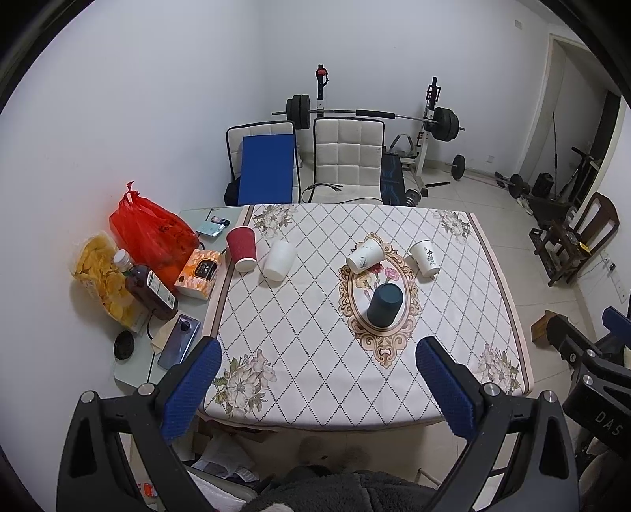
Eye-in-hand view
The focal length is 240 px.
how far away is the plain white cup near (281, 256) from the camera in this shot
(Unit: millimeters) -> Close to 618 mm.
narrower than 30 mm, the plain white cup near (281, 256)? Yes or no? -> no
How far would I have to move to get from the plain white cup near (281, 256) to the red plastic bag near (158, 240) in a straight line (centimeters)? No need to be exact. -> roughly 35 cm
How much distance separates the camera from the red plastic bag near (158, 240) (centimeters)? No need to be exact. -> Roughly 56 cm from the viewpoint.
